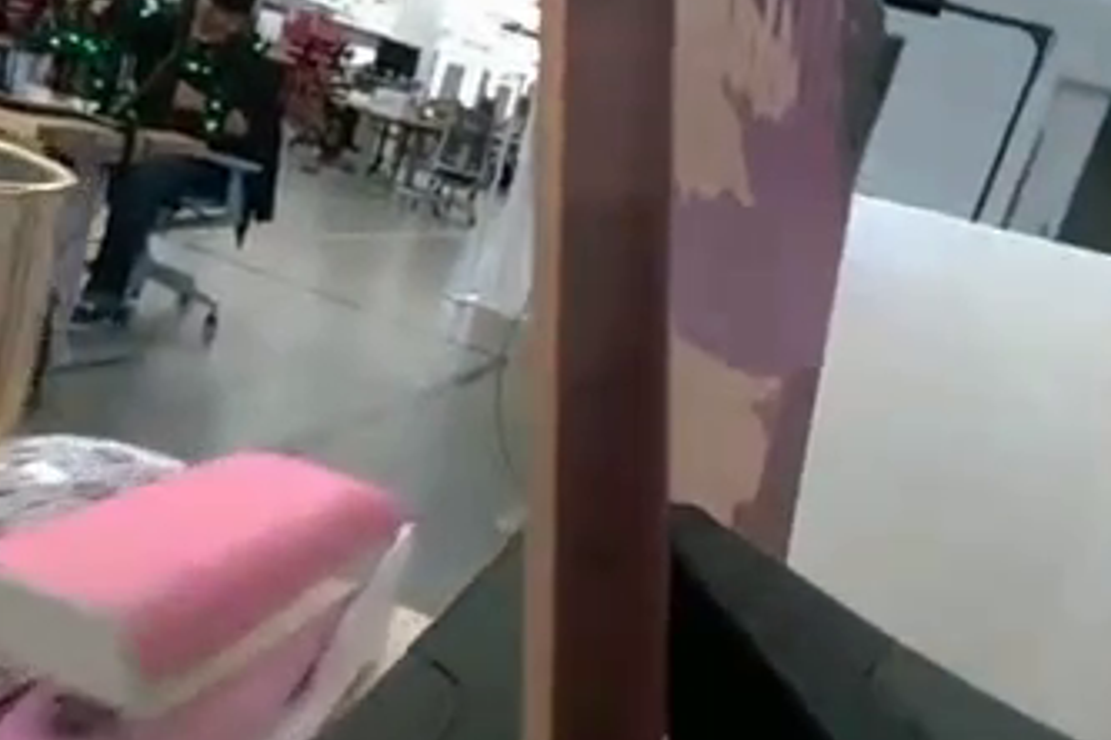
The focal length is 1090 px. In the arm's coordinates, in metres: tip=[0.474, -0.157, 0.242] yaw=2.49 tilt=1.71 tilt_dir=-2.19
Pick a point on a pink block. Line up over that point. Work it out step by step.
Pink block: pixel (168, 598)
Where the gripper would land: below the image
Offset right in the image ≈ -0.050 m
Offset up in the image ≈ 0.035 m
Image right, in the arm's axes = (cos(yaw), sin(yaw)) = (cos(2.49), sin(2.49)) = (-0.795, 0.606)
Image up, in the arm's axes = (-sin(yaw), cos(yaw)) = (-0.606, -0.795)
Move = offset right × image right + offset up × image up = -0.050 × (-0.795, 0.606) + 0.035 × (-0.606, -0.795) = (0.019, -0.058) m
New position = tip + move = (0.474, -0.157) + (0.019, -0.058) = (0.493, -0.215) m
Length of the move = √(0.019² + (-0.058)²) = 0.061 m
Lined up before moving (within 0.02 m)? 0.061 ≥ 0.02, so no
